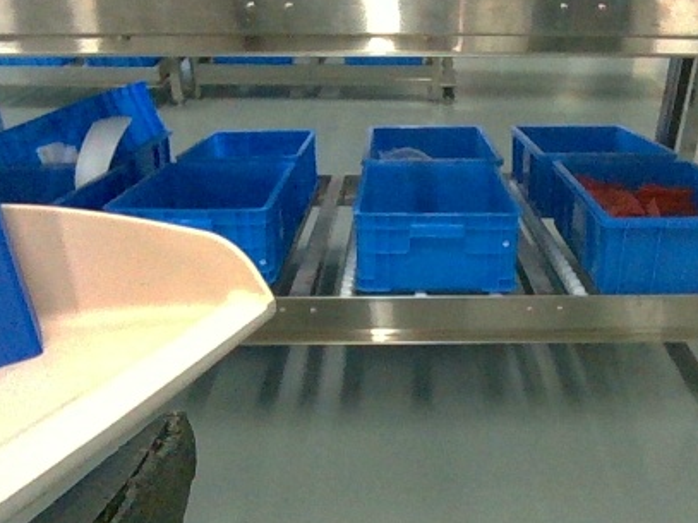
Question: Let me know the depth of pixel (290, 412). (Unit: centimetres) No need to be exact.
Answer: Approximately 160 centimetres

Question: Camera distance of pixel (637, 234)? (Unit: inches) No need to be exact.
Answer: Approximately 49 inches

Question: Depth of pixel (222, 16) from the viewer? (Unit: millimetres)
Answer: Approximately 1053 millimetres

